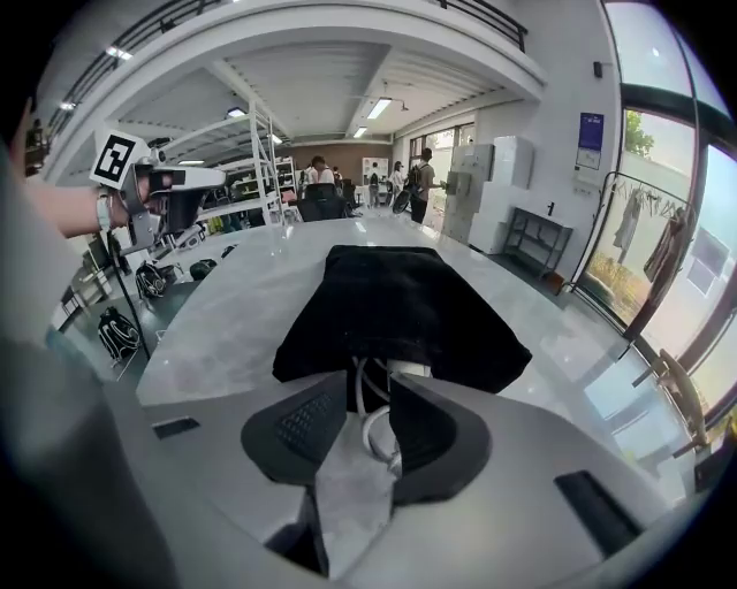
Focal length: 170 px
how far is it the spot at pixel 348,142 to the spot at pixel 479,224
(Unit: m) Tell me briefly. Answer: approx 5.21 m
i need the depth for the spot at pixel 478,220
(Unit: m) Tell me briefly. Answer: I'd estimate 2.29 m.
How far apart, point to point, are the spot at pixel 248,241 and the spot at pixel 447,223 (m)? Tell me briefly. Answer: Close to 3.49 m.
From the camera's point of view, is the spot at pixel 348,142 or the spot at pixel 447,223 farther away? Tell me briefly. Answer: That's the spot at pixel 348,142.
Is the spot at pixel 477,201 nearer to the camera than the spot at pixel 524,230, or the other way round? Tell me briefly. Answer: The spot at pixel 524,230, by the look of it.
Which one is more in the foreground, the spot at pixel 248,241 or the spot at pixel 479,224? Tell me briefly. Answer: The closer one is the spot at pixel 248,241.
